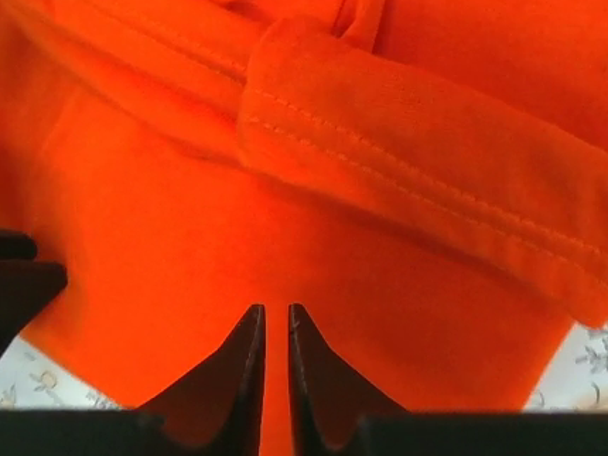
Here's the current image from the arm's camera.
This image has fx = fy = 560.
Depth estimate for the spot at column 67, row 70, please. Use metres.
0.196 metres
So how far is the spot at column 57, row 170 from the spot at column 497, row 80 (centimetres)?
15.9 centimetres
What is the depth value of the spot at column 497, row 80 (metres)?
0.153 metres
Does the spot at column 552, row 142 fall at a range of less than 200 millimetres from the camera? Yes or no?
Yes
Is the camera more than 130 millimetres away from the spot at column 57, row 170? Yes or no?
Yes
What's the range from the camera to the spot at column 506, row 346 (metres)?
0.165 metres
